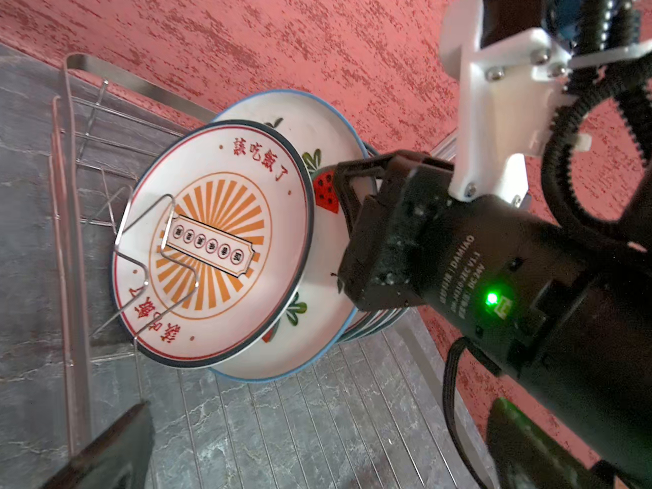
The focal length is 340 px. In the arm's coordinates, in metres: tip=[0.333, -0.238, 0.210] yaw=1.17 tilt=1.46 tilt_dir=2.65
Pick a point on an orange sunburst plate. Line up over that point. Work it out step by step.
Orange sunburst plate: at (208, 241)
Going straight down, the gripper lands: below the image
Gap right in the image ≈ -0.019 m
Gap up in the image ≈ 0.163 m
Image right, in the arm's axes = (cos(yaw), sin(yaw)) = (cos(1.17), sin(1.17)) = (0.390, 0.921)
Image up, in the arm's axes = (-sin(yaw), cos(yaw)) = (-0.921, 0.390)
Move = gap right · image right + gap up · image up = -0.019 · (0.390, 0.921) + 0.163 · (-0.921, 0.390) = (-0.158, 0.046) m
Goal = tip + move = (0.333, -0.238) + (-0.158, 0.046) = (0.175, -0.192) m
Distance to move = √((-0.158)² + 0.046²) = 0.165 m
Lined up to begin with (within 0.02 m)? 0.165 ≥ 0.02, so no
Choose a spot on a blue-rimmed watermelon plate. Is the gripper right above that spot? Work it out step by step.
Blue-rimmed watermelon plate: at (312, 136)
Going straight down, the gripper lands: below the image
Gap right in the image ≈ -0.003 m
Gap up in the image ≈ 0.209 m
Image right, in the arm's axes = (cos(yaw), sin(yaw)) = (cos(1.17), sin(1.17)) = (0.390, 0.921)
Image up, in the arm's axes = (-sin(yaw), cos(yaw)) = (-0.921, 0.390)
Move = gap right · image right + gap up · image up = -0.003 · (0.390, 0.921) + 0.209 · (-0.921, 0.390) = (-0.194, 0.079) m
Goal = tip + move = (0.333, -0.238) + (-0.194, 0.079) = (0.139, -0.159) m
Distance to move = √((-0.194)² + 0.079²) = 0.209 m
Lined up (within 0.02 m)? 0.209 ≥ 0.02, so no
